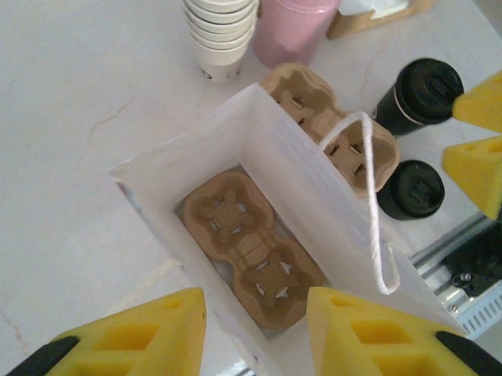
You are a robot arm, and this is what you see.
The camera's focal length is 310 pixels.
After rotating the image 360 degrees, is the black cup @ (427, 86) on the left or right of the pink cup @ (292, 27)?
Right.
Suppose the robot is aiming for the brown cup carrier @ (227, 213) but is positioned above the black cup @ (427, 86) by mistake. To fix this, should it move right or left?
Left.
